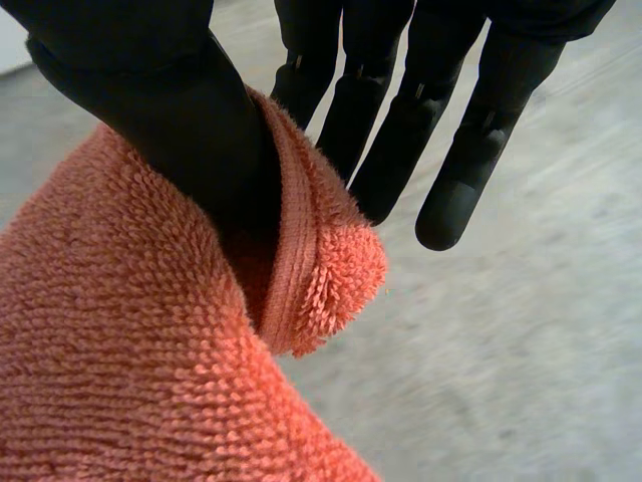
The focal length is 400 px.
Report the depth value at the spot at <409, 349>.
Its depth is about 56.3 cm.
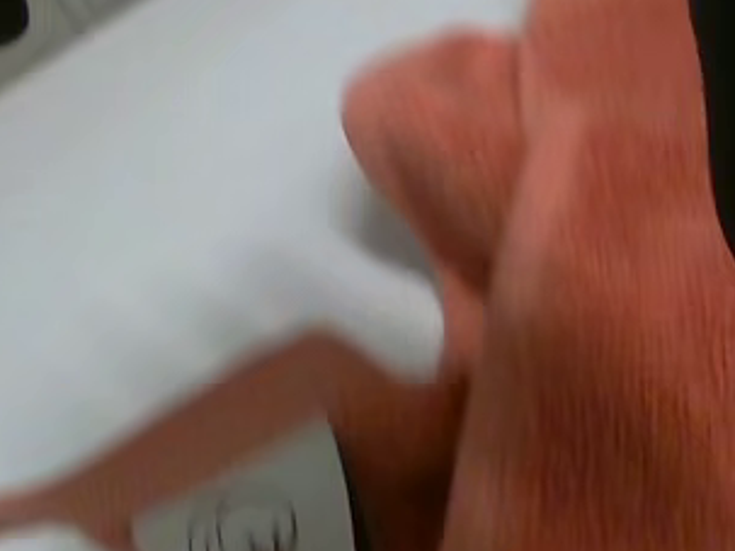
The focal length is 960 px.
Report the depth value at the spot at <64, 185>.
Its depth is about 45.7 cm.
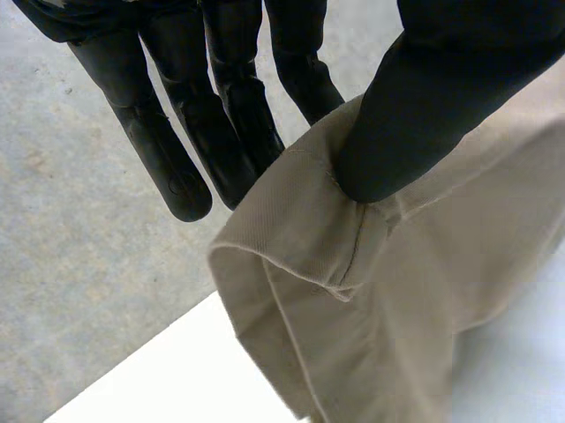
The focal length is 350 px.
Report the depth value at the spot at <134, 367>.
Its depth is about 66.0 cm.
